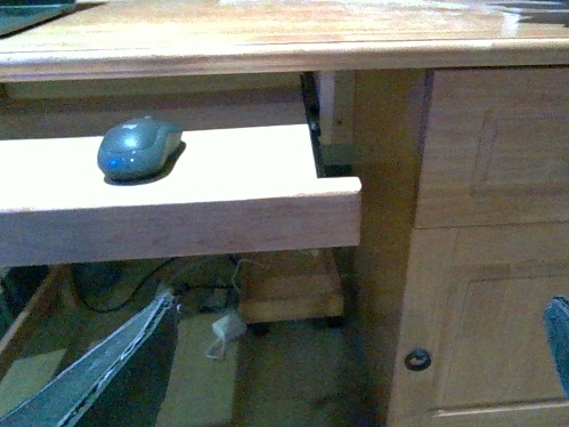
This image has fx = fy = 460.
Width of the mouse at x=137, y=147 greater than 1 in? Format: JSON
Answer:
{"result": true}
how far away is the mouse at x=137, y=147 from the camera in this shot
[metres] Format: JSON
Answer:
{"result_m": 0.352}
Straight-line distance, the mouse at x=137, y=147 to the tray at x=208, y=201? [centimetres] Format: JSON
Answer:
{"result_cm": 8.9}
